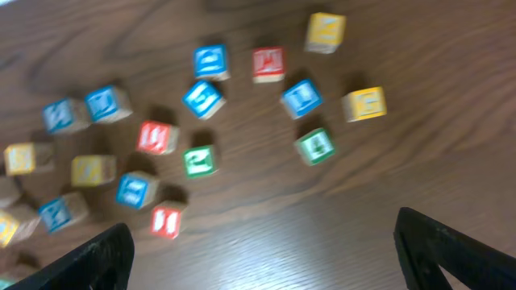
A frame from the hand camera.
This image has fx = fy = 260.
Query: For the blue cube @ column 301, row 99, is its width over 0.9 inches? Format: JSON
Result: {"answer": true}
Query: Compute the norm of the vector from the light-wood cube @ column 29, row 156 to the red-lettered cube @ column 268, row 55. Use inches. Format: JSON
Result: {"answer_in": 11.2}
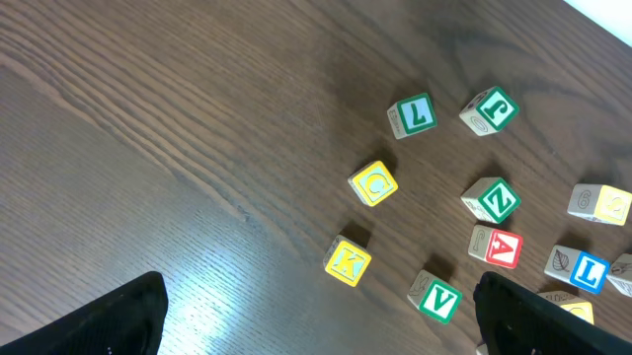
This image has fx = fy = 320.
Query: For the light-wood cube @ column 490, row 198, is its width over 0.76 inches? Format: JSON
Result: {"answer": true}
Query: Compute the norm of the vector from the yellow-faced cube @ column 371, row 181 to the light-wood cube @ column 490, row 198. Use inches. Format: JSON
Result: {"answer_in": 4.2}
